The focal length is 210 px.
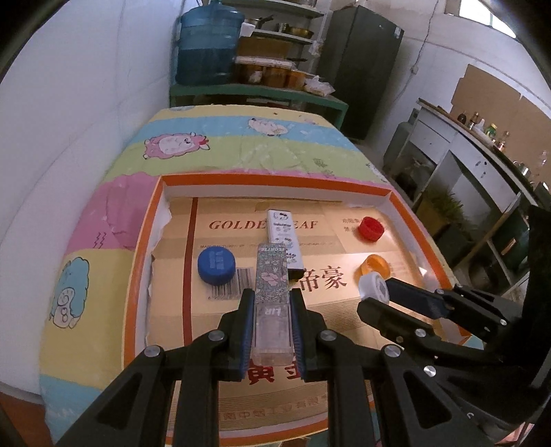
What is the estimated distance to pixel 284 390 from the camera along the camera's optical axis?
118 millimetres

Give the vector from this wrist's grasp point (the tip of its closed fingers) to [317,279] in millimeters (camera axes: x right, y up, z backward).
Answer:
(39, 1, -46)

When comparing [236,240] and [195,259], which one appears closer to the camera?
[195,259]

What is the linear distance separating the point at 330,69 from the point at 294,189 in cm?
192.1

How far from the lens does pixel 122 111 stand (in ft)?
0.889

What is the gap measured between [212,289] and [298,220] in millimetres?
119

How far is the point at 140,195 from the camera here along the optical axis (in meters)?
0.212

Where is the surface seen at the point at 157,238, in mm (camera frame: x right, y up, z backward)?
(-105, 2, -172)

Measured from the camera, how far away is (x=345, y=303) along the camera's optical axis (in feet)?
0.547

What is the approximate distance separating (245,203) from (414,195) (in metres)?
1.410

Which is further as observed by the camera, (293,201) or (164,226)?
(293,201)

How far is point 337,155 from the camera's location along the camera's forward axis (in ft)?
1.235

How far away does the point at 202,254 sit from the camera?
0.155m

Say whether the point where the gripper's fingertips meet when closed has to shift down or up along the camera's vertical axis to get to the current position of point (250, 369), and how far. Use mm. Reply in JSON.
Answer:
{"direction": "down", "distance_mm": 54}

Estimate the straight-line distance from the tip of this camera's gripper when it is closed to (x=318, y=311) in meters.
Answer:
0.051

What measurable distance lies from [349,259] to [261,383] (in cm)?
13.9

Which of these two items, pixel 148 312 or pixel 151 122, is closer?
pixel 148 312

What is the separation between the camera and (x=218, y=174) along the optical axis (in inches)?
8.12

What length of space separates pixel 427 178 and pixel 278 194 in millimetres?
1393

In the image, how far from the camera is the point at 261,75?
724 millimetres

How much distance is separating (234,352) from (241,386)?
7.0cm

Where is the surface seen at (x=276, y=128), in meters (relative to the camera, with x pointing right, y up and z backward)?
(0.008, 0.240, -0.409)

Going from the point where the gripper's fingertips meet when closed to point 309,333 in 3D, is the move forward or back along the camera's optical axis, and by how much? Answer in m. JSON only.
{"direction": "back", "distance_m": 0.050}

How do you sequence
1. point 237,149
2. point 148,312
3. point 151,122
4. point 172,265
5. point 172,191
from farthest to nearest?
point 151,122 → point 237,149 → point 172,191 → point 172,265 → point 148,312

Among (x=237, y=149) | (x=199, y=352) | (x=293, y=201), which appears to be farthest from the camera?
(x=237, y=149)

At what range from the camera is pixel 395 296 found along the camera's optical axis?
14.1cm

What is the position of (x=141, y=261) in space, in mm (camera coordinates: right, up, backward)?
(-98, -16, -135)
